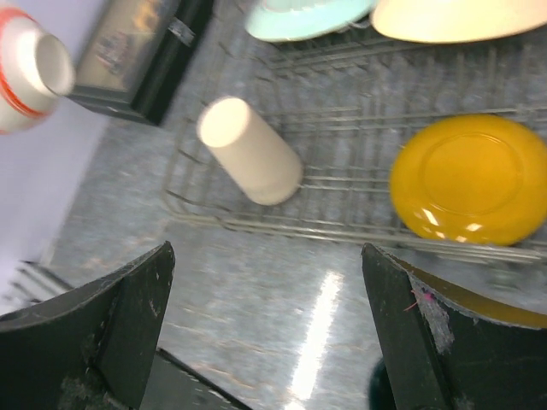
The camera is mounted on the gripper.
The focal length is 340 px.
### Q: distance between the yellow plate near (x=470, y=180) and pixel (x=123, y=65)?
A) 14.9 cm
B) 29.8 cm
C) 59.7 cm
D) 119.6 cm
C)

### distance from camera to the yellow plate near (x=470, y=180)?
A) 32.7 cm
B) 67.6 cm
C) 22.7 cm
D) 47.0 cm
A)

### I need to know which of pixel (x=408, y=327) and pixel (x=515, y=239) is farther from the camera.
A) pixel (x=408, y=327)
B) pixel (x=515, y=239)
B)

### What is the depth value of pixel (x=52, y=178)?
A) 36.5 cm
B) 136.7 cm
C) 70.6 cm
C)

